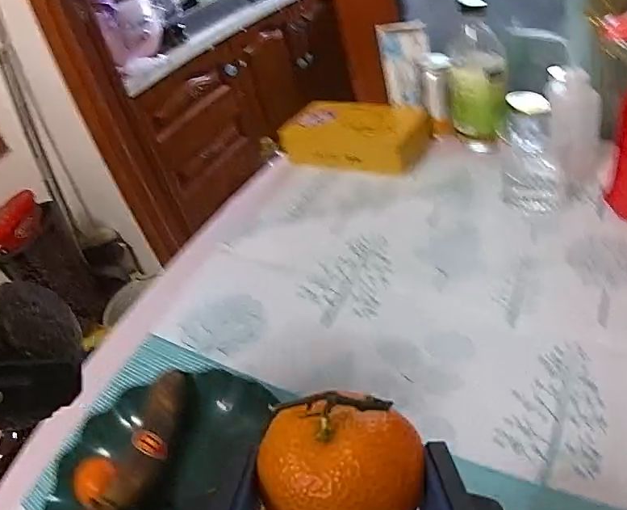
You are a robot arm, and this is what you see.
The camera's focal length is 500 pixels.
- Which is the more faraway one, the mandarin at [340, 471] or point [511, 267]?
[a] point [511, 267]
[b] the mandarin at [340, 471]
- [a] point [511, 267]
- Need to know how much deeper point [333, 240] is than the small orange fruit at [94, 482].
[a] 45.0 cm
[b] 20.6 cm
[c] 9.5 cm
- [b] 20.6 cm
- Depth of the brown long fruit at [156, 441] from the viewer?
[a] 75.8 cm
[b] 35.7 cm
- [b] 35.7 cm
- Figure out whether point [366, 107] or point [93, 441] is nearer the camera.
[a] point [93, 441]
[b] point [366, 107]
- [a] point [93, 441]
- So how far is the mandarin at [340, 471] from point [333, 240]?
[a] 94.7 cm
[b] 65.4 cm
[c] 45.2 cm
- [c] 45.2 cm
